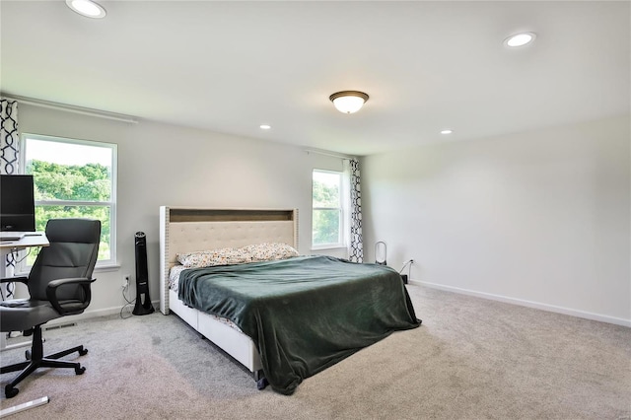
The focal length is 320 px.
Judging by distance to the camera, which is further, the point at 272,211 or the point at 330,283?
the point at 272,211

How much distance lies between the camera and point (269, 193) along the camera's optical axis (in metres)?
5.24

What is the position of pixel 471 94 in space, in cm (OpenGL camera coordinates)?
(148, 110, -303)

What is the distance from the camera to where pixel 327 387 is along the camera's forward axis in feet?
7.54

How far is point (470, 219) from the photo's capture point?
16.2ft

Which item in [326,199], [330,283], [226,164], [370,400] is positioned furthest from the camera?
[326,199]

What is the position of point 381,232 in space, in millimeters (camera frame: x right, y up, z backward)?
(1275, -431, -6203)

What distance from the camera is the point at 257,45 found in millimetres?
2178

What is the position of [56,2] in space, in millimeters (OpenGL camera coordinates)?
(-1423, 1141, -1755)

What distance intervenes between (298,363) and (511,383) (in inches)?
62.5

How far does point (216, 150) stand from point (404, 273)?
3.85m

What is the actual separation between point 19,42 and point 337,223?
16.8ft

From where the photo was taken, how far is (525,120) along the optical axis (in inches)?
153

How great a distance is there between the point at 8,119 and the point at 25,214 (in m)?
1.39

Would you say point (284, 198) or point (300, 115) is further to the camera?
point (284, 198)

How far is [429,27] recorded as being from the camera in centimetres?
195

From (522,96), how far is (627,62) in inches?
30.0

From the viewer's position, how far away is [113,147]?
3861 millimetres

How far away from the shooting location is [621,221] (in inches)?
146

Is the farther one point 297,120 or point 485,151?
point 485,151

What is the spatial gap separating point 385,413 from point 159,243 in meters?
3.37

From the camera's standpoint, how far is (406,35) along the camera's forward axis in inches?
80.1

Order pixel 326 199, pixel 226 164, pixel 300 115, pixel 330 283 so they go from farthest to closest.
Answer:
pixel 326 199
pixel 226 164
pixel 300 115
pixel 330 283
